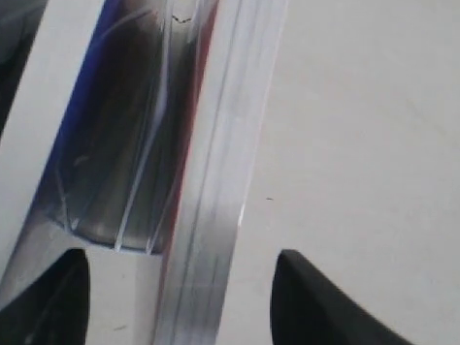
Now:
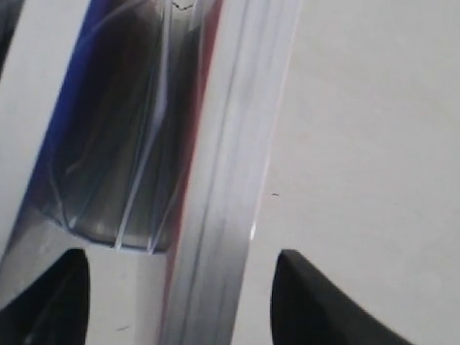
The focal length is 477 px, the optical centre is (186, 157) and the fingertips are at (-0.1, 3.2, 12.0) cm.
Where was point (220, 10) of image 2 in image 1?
[214, 14]
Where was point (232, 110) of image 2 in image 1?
[223, 114]
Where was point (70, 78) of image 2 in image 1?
[81, 79]
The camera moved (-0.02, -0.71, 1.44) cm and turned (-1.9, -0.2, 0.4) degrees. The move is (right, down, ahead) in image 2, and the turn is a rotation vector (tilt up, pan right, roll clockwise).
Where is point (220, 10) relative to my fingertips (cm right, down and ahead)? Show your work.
In image 1: (214, 14)
Lens distortion: small, but there's too little parallax to triangulate reliably
Depth by eye ≈ 10.2 cm
Right of the camera = (x − centre x) × depth / focal length = (220 − 186) × 10.2 / 477 = 0.7 cm
Down from the camera = (y − centre y) × depth / focal length = (10 − 157) × 10.2 / 477 = -3.1 cm
Offset = (right, down, depth) − fingertips = (0.7, -3.1, 10.2) − (-0.1, 3.2, 12.0) = (0.8, -6.3, -1.8) cm
Would the fingertips close on that exact spot? no
